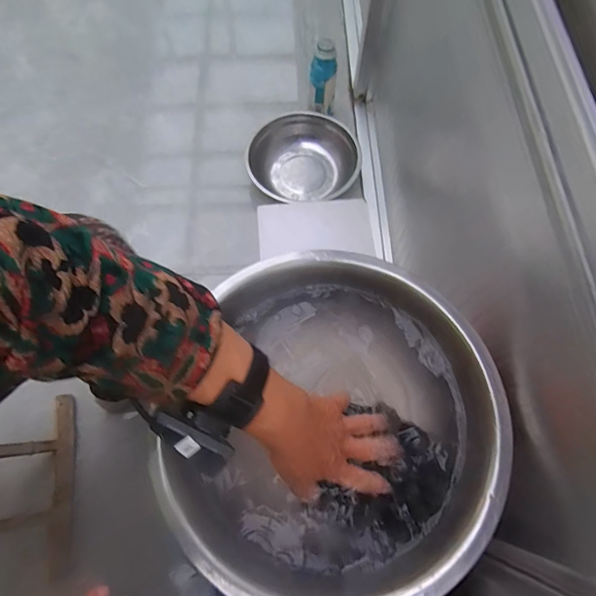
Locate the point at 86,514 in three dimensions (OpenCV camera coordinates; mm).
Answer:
(-361, 370, 689)

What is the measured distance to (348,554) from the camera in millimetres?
382

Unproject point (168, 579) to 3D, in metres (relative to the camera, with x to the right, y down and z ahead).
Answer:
(-0.200, 0.434, 0.623)

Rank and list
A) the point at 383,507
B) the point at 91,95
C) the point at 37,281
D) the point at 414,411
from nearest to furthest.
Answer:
the point at 37,281, the point at 383,507, the point at 414,411, the point at 91,95

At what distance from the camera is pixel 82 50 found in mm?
1172

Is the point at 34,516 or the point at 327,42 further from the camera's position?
the point at 327,42

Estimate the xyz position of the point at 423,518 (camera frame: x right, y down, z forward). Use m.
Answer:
(0.123, 0.217, 0.396)

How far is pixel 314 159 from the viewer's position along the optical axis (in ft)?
3.32

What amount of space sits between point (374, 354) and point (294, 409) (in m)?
0.16

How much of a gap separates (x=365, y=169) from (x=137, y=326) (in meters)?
0.90

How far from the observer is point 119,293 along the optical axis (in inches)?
9.15

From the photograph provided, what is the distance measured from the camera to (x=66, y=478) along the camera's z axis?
2.336 feet

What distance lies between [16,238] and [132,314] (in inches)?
2.79

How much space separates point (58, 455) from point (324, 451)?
1.937 feet

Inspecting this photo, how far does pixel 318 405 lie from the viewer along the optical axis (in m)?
0.40

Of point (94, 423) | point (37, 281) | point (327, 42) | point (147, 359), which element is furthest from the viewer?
point (327, 42)

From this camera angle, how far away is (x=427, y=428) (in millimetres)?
435

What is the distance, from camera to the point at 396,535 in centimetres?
39.1

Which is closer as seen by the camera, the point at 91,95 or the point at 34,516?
the point at 34,516

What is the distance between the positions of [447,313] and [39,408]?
79.2cm

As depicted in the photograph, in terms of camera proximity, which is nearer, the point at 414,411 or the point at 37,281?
the point at 37,281

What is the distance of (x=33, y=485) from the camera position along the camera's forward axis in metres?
0.70

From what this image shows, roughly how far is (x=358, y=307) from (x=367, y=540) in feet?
0.79
